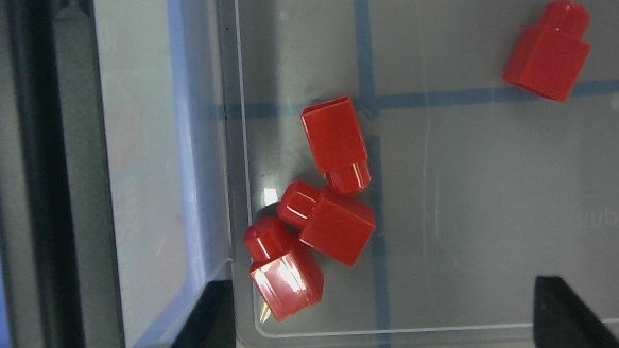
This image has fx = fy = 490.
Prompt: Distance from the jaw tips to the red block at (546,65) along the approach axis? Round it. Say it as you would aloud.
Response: Fifteen centimetres.

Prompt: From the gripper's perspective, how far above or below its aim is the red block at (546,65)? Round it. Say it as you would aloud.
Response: Seven centimetres up.

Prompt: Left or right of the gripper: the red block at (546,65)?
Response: Right.

